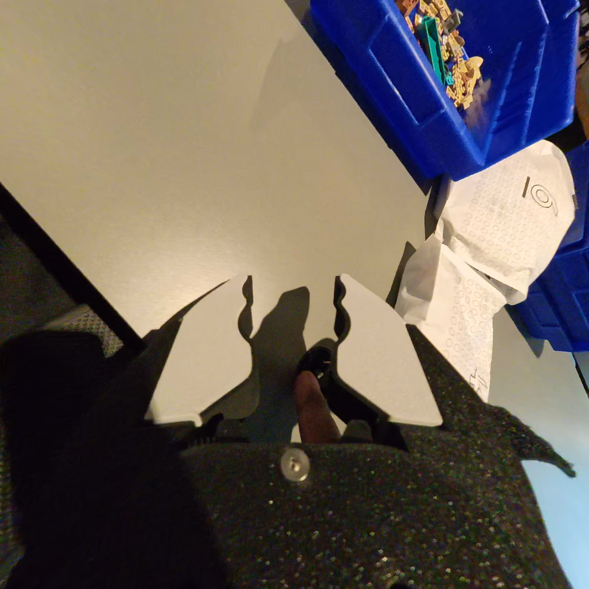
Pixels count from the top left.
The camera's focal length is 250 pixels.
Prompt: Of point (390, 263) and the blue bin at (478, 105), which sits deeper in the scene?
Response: the blue bin at (478, 105)

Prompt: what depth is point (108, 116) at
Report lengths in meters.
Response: ~0.123 m

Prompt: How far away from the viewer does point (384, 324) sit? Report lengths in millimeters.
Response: ~93 mm

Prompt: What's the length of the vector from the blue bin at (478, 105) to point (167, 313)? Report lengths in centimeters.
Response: ~40.4 cm

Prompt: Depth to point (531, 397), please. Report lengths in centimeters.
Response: ~36.8 cm

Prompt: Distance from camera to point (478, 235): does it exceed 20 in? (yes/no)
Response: no

